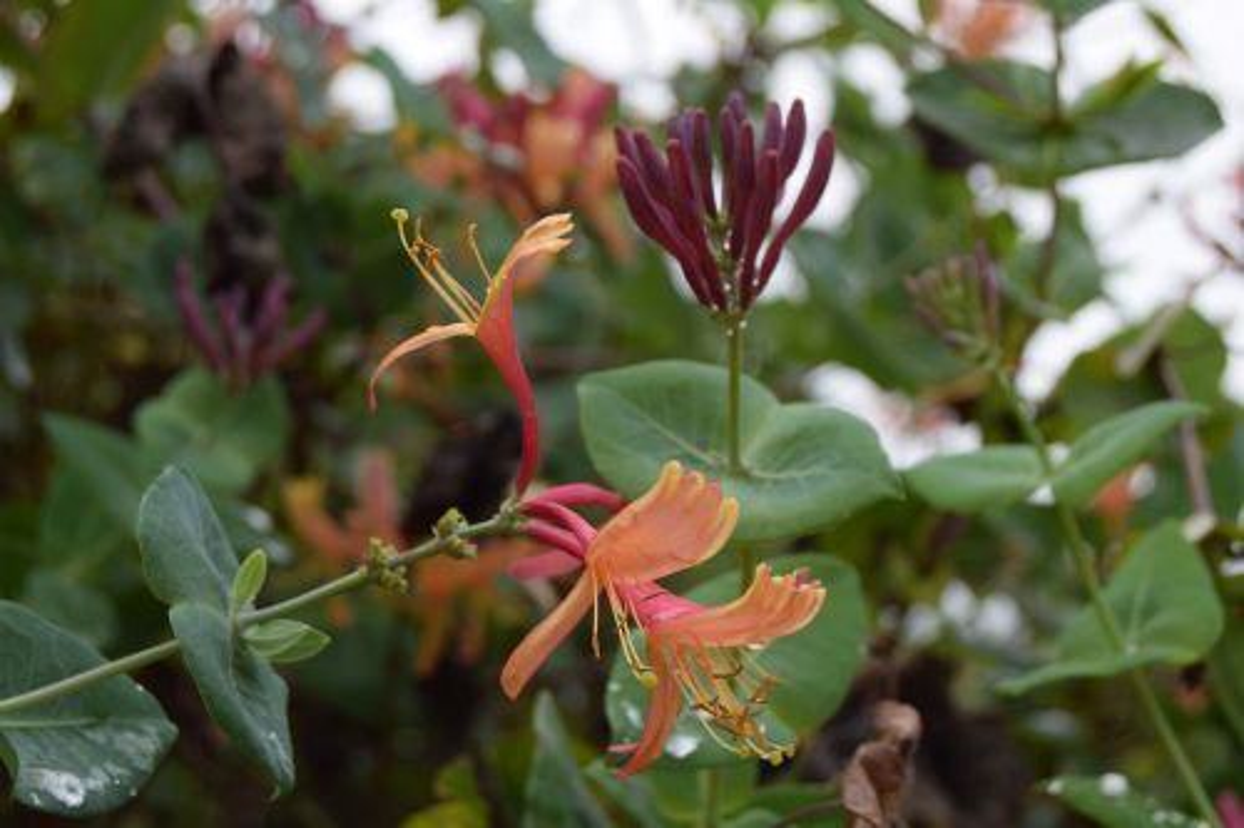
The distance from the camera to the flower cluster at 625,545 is 19.2in.
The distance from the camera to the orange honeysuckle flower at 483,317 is 20.2in.
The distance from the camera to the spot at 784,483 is 22.0in.
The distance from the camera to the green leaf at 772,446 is 22.4in.
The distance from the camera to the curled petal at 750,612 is 19.0in.
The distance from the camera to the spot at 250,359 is 28.9in.
